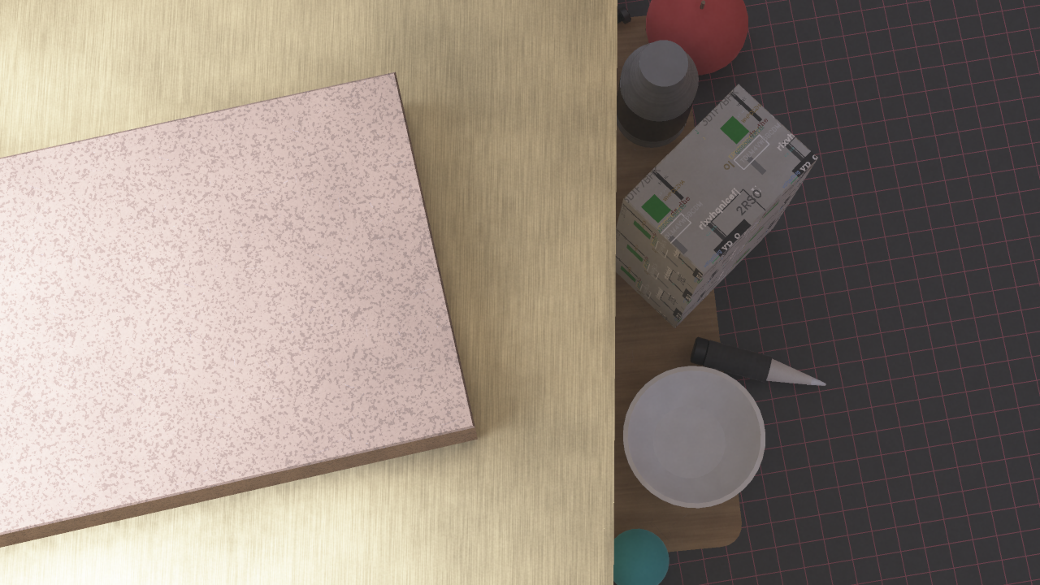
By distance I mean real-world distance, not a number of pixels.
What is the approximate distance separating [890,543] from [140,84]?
0.614m

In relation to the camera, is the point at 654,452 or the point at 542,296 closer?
the point at 542,296

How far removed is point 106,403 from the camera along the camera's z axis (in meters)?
0.671

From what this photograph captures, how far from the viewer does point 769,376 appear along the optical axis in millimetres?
1142

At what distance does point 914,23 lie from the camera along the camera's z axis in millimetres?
1202

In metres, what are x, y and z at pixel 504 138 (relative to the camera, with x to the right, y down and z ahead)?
(-0.006, -0.064, 0.736)

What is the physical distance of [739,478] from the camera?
1119 mm

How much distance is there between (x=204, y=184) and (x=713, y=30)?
531mm

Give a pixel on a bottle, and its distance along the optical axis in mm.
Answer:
[656, 93], 1099 mm

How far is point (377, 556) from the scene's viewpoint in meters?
0.704

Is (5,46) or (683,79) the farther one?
(683,79)

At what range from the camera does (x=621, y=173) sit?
1.182 meters

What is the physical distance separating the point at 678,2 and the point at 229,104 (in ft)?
1.555

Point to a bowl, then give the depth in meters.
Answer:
(694, 436), 1.145 meters

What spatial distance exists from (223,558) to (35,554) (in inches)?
2.96

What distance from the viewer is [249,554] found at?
2.309 feet

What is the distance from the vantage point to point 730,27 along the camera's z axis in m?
1.142

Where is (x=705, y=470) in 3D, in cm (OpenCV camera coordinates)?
(12.0, 11.5, 114.1)

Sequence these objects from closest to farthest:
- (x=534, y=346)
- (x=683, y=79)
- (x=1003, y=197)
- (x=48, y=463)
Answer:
(x=48, y=463), (x=534, y=346), (x=683, y=79), (x=1003, y=197)
